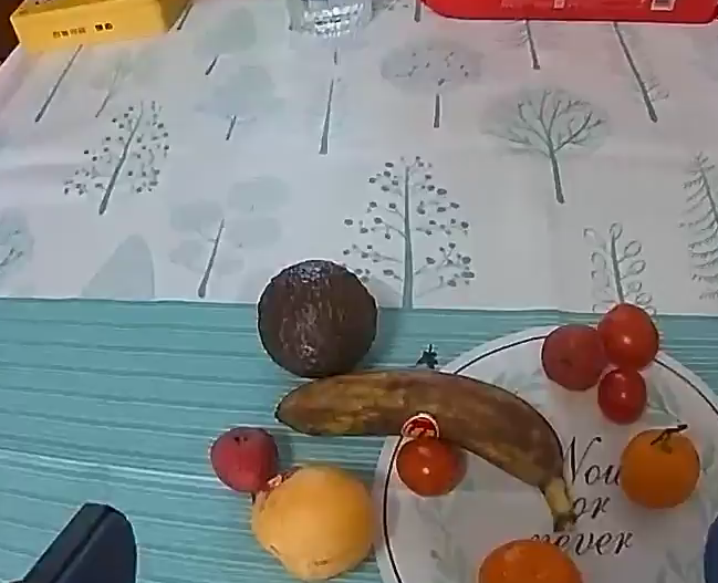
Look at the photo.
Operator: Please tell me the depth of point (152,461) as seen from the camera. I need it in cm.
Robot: 35.2 centimetres
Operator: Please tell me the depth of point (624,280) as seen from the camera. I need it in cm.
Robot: 39.0 centimetres
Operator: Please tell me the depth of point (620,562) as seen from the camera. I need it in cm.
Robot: 29.1 centimetres
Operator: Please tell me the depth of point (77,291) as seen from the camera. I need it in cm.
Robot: 43.1 centimetres
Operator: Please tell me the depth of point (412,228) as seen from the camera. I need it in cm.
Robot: 43.1 centimetres
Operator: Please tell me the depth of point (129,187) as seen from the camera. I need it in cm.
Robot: 48.6 centimetres
